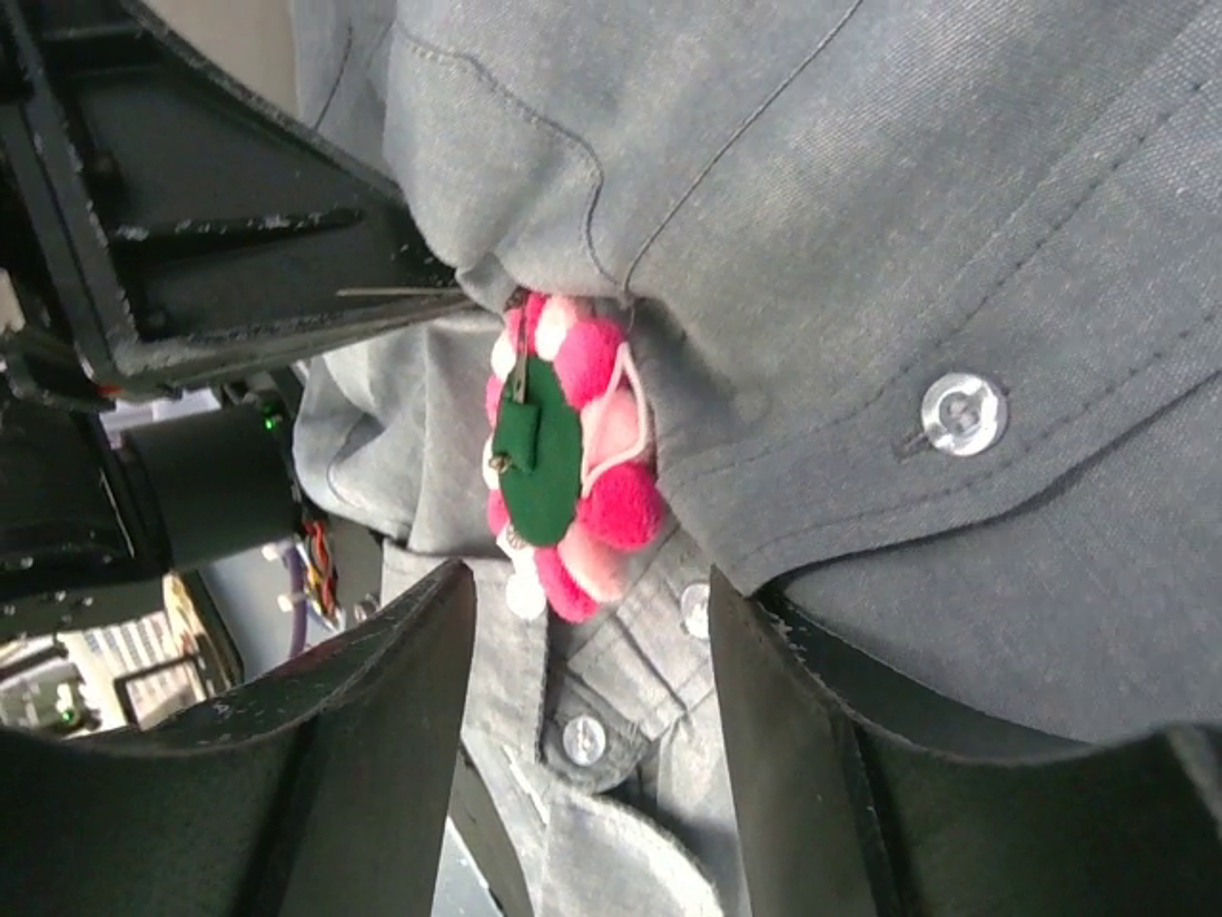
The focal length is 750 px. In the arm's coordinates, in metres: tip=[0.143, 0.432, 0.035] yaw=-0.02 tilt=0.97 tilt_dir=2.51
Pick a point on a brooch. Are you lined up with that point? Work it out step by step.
Brooch: at (568, 459)
Going straight down, the gripper lands at: (591, 566)
Gap right in the picture ≈ -0.003 m
Gap up in the picture ≈ 0.022 m
Picture right, in the arm's axes = (cos(yaw), sin(yaw)) = (cos(-0.02), sin(-0.02)) = (1.000, -0.020)
Picture up, in the arm's axes = (-sin(yaw), cos(yaw)) = (0.020, 1.000)
Move = gap right × picture right + gap up × picture up = -0.003 × (1.000, -0.020) + 0.022 × (0.020, 1.000) = (-0.003, 0.022) m
New position = tip + move = (0.143, 0.432) + (-0.003, 0.022) = (0.140, 0.454) m
Length of the move = √((-0.003)² + 0.022²) = 0.022 m
Lined up (within 0.02 m)? 0.022 ≥ 0.02, so no
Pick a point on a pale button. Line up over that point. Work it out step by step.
Pale button: at (961, 413)
Going straight down, the gripper lands at: (591, 566)
Gap right in the picture ≈ 0.059 m
Gap up in the picture ≈ 0.044 m
Picture right, in the arm's axes = (cos(yaw), sin(yaw)) = (cos(-0.02), sin(-0.02)) = (1.000, -0.020)
Picture up, in the arm's axes = (-sin(yaw), cos(yaw)) = (0.020, 1.000)
Move = gap right × picture right + gap up × picture up = 0.059 × (1.000, -0.020) + 0.044 × (0.020, 1.000) = (0.060, 0.043) m
New position = tip + move = (0.143, 0.432) + (0.060, 0.043) = (0.203, 0.475) m
Length of the move = √(0.060² + 0.043²) = 0.074 m
Lined up before moving (within 0.02 m)? 0.074 ≥ 0.02, so no
